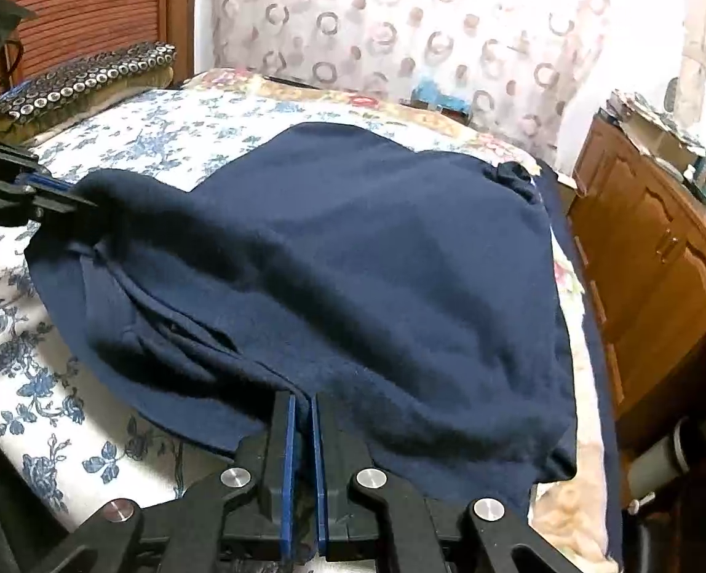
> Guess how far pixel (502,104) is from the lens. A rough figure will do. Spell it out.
six feet
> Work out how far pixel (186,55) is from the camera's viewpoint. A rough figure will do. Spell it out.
six feet
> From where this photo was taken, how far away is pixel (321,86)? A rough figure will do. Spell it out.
seven feet
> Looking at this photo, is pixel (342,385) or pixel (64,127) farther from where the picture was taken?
pixel (64,127)
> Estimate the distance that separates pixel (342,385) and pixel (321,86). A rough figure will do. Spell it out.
seven feet
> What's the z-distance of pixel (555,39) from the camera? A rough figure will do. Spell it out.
five feet
